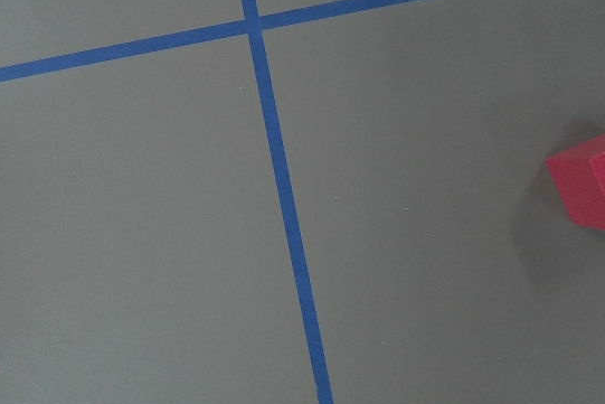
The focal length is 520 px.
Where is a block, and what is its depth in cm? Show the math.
Position in the image: (580, 181)
Endpoints: (575, 146), (575, 223)
Apparent size = 223 - 146 = 77 px
Real size ≈ 5.2 cm
Distance from the camera = focal length × real size / apparent size = 520 × 5.2 / 77 = 35.1 cm
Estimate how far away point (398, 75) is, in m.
0.36
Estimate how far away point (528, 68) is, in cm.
35.9
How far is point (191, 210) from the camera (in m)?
0.36
